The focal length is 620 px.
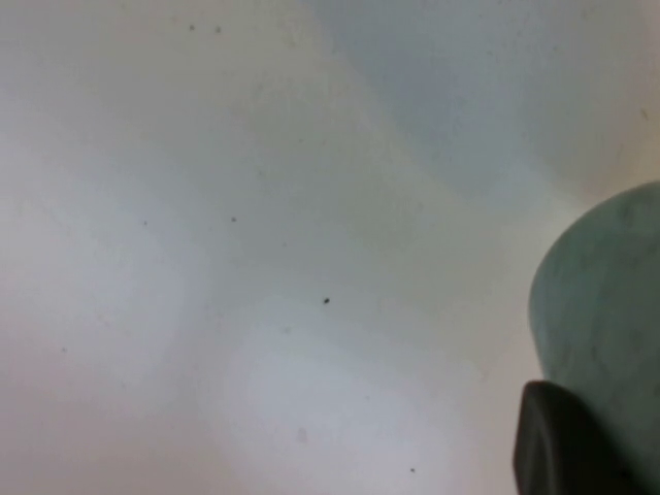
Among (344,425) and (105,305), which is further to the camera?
(344,425)

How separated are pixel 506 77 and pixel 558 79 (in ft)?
0.042

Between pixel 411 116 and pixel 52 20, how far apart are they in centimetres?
8.7

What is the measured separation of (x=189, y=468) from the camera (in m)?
0.234

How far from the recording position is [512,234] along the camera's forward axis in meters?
0.180

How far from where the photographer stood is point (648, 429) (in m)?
0.096

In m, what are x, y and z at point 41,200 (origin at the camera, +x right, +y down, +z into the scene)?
(-0.077, -0.016, 0.169)

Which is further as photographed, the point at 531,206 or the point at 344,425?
the point at 344,425

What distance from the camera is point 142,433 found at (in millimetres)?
222

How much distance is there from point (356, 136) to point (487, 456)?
13.9cm

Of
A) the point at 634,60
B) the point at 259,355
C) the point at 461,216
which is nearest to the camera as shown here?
the point at 634,60

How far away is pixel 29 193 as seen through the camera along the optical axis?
16.8cm

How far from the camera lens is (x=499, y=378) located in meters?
0.213

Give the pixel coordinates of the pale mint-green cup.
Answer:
(603,299)

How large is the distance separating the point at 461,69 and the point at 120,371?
14.0cm

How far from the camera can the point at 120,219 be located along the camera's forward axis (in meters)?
0.173

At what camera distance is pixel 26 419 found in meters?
0.216

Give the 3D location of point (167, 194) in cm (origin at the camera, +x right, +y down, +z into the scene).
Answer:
(-4.3, -1.8, 16.9)
